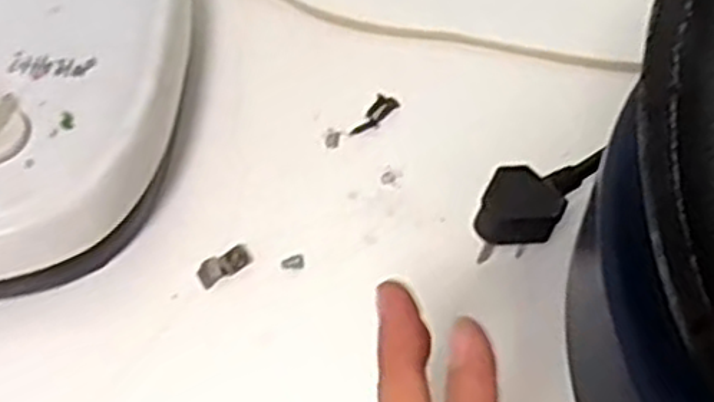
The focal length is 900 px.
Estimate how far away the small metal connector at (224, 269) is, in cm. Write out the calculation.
Endpoints: (198, 280), (249, 250)
Actual size ≈ 2.4 cm
Apparent size = sqrt((249 - 198)^2 + (280 - 250)^2) = 59 px
Depth = focal length * actual size / apparent size = 900 * 2.4 / 59 = 36.6 cm
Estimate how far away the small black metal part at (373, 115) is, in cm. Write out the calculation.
Endpoints: (386, 95), (354, 136)
Actual size ≈ 2.5 cm
Apparent size = sqrt((386 - 354)^2 + (136 - 95)^2) = 52 px
Depth = focal length * actual size / apparent size = 900 * 2.5 / 52 = 43.3 cm
